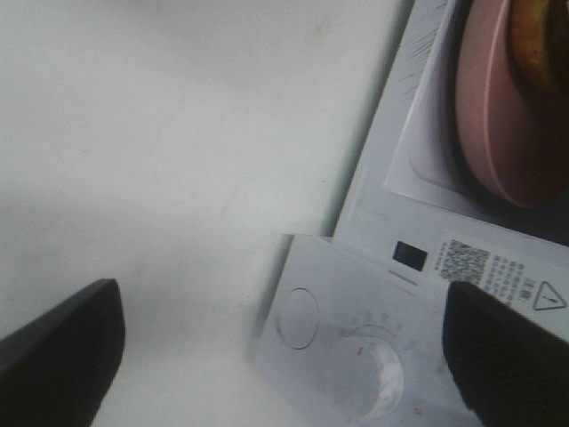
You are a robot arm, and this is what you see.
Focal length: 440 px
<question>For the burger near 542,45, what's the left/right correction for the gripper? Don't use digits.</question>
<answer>seventeen centimetres right</answer>
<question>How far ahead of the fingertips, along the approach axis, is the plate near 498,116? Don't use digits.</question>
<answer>twenty-two centimetres</answer>
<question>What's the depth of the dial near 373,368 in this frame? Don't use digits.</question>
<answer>twenty-one centimetres</answer>
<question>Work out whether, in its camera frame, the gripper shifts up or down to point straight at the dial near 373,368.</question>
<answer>down</answer>
